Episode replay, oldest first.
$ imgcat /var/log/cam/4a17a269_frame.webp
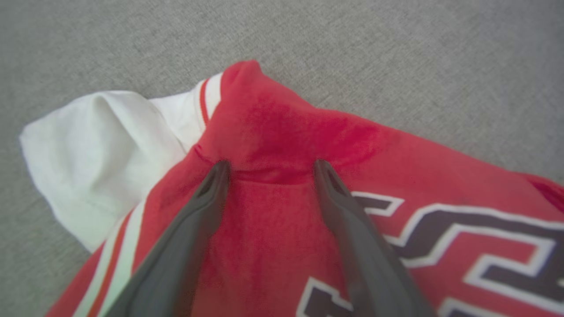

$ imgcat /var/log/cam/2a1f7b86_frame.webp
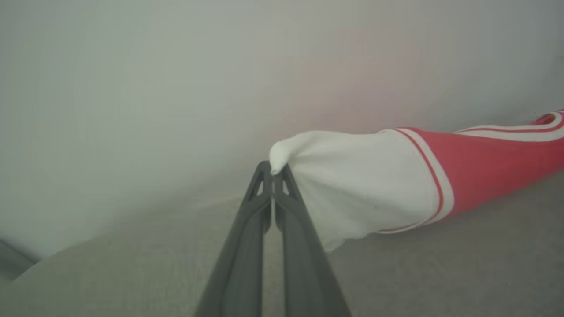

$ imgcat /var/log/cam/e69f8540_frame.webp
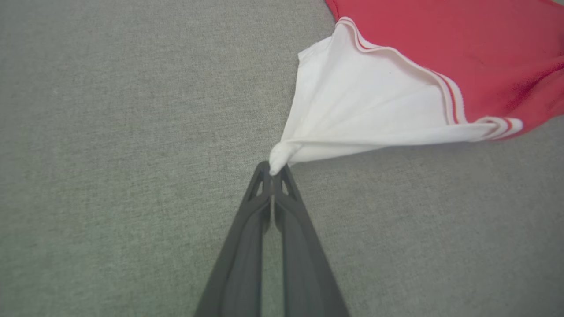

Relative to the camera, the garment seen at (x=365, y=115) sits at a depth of 155 millimeters.
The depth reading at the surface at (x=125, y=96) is 156 millimeters.
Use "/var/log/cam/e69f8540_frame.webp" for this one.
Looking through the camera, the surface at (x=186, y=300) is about 112 millimeters away.
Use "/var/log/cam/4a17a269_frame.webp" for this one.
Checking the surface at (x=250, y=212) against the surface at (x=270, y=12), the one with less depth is the surface at (x=250, y=212).
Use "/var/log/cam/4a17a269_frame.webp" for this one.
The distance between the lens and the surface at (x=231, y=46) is 114 millimeters.
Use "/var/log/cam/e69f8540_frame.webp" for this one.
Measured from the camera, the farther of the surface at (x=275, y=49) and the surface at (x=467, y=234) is the surface at (x=275, y=49).
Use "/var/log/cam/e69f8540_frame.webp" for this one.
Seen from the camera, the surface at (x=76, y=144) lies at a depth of 138 millimeters.
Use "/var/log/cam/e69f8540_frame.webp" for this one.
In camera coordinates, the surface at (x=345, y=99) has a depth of 161 millimeters.
